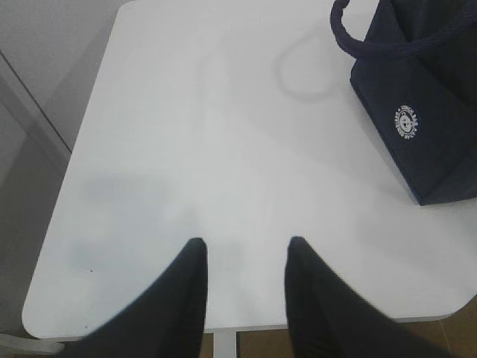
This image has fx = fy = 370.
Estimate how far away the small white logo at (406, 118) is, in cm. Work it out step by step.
Real span ≈ 3.4 cm
Endpoints: (406, 105), (406, 139)
Apparent span = 139 - 105 = 34 px
Depth = focal length · real span / apparent span = 370 · 3.4 / 34 = 37.0 cm
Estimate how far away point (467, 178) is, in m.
0.32
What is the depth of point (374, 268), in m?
0.35
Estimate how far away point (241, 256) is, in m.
0.37
